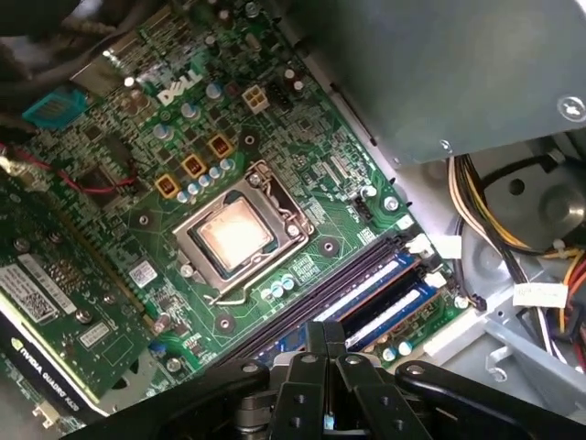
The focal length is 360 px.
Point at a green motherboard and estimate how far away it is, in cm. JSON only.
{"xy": [244, 192], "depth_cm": 20.1}
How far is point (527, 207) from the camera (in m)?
0.22
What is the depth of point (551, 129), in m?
0.09
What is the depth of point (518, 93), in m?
0.09
